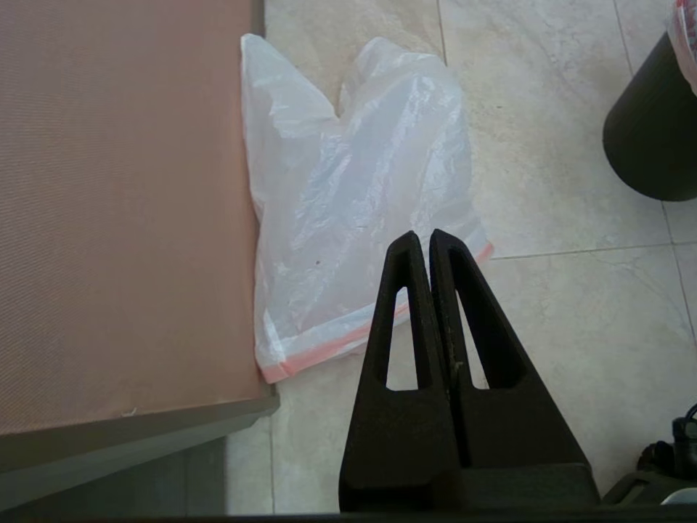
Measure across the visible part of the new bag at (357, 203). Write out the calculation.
Real span ≈ 27.2 cm
Edges: (255, 209), (471, 197)
Span in pixels = sqrt((471 - 255)^2 + (209 - 197)^2) = 216 px
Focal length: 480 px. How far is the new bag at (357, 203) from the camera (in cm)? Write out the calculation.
Distance = focal length * real span / span in pixels = 480 * 27.2 / 216 = 60.4 cm
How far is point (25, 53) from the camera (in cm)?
24.9
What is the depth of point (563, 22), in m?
0.814
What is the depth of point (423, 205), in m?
0.579
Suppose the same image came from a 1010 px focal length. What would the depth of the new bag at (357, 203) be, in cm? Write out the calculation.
Distance = focal length * real span / span in pixels = 1010 * 27.2 / 216 = 127.2 cm
